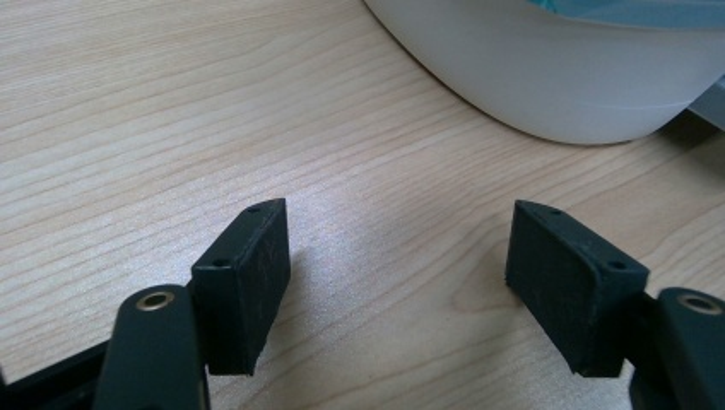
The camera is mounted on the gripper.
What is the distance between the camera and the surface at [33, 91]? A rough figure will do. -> 6 in
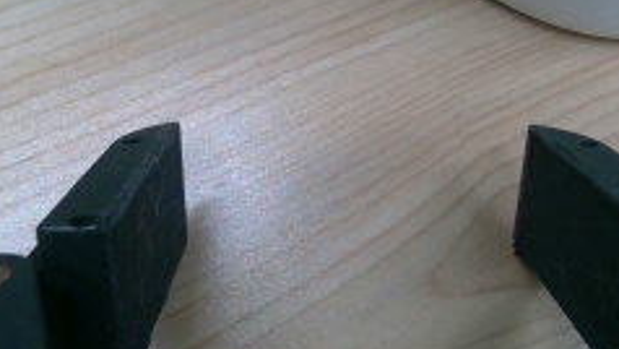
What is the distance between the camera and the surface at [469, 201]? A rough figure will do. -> 4 in
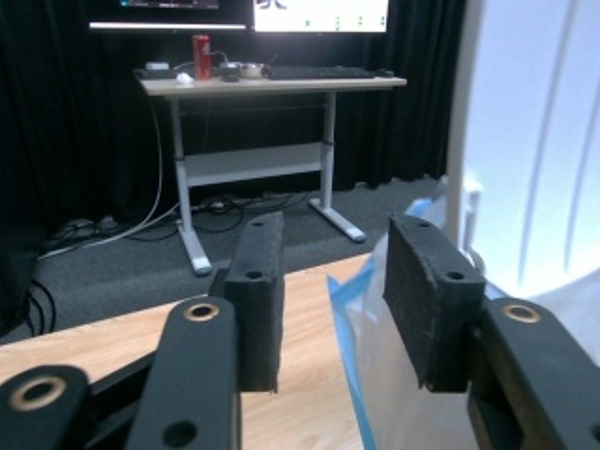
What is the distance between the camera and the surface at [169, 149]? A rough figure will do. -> 74 in
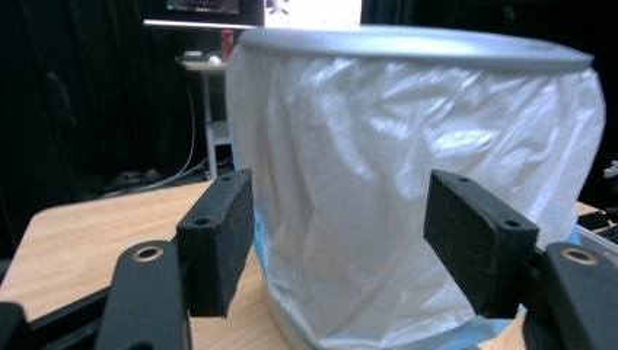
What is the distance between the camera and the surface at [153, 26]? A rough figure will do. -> 61 in
